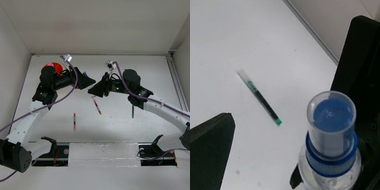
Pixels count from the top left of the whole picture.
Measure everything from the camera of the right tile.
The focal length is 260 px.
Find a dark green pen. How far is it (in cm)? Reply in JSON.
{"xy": [260, 98], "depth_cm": 54.5}
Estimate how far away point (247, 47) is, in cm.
58.8
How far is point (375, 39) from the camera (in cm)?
17.3
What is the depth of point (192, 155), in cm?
9.9
